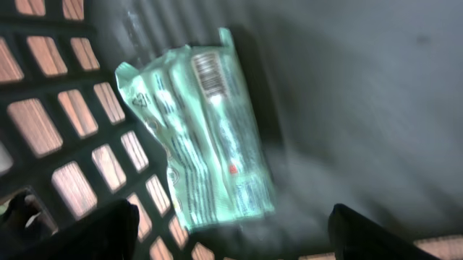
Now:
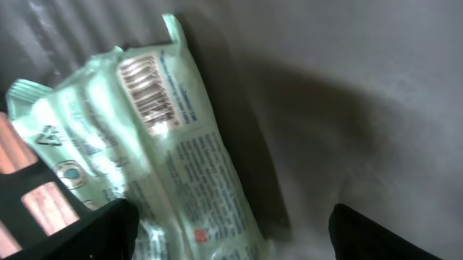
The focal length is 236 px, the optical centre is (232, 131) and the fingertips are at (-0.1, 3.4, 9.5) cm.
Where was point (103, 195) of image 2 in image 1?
[170, 140]
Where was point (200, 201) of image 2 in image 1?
[235, 146]
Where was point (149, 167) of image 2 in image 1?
[204, 123]
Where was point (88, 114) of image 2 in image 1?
[169, 87]
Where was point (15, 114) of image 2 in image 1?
[119, 85]
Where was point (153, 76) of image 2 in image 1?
[214, 66]
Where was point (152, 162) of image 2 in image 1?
[206, 120]
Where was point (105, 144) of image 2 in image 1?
[177, 106]
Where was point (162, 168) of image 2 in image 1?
[213, 124]
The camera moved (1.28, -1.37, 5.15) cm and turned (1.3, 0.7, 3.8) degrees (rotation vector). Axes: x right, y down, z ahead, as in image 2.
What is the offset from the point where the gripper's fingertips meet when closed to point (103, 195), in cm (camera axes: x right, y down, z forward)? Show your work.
Same point in image 1: (170, 140)
Lens distortion: small
Without the rotation = (170, 140) rotated by (-1.3, -0.7, -3.8) degrees = (168, 150)
Disparity in x = 168 − 103 = 65 px
Pixels from centre = 168 − 232 = -64 px
Depth = (focal length × move right − pixels from centre × move ahead) ÷ disparity = (236 × 1.28 − (-64) × 5.15) ÷ 65 = (302.08 − (-329.6)) ÷ 65 = 631.68 ÷ 65 = 9.7 cm
Right of the camera = (x − centre x) × depth ÷ focal length = (103 − 232) × 9.7 ÷ 236 = -5.3 cm
Down from the camera = (y − centre y) × depth ÷ focal length = (195 − 131) × 9.7 ÷ 236 = 2.6 cm
Offset = (right, down, depth) − fingertips = (-5.3, 2.6, 9.7) − (-0.1, 3.4, 9.5) = (-5.2, -0.8, 0.2) cm
Between the fingers? no
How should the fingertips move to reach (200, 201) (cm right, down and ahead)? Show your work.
Same point in image 1: (235, 146)
Lens distortion: small
Without the rotation = (235, 146) rotated by (-1.3, -0.7, -3.8) degrees = (233, 151)
Disparity in y = 151 − 201 = -50 px
Pixels from centre = 151 − 131 = 20 px
Depth = (focal length × move down − pixels from centre × move ahead) ÷ disparity = (236 × (-1.37) − 20 × 5.15) ÷ (-50) = (-323.32 − 103) ÷ (-50) = -426.32 ÷ (-50) = 8.5 cm
Right of the camera = (x − centre x) × depth ÷ focal length = (200 − 232) × 8.5 ÷ 236 = -1.2 cm
Down from the camera = (y − centre y) × depth ÷ focal length = (201 − 131) × 8.5 ÷ 236 = 2.5 cm
Offset = (right, down, depth) − fingertips = (-1.2, 2.5, 8.5) − (-0.1, 3.4, 9.5) = (-1.1, -0.9, -1.0) cm
Between the fingers? maybe
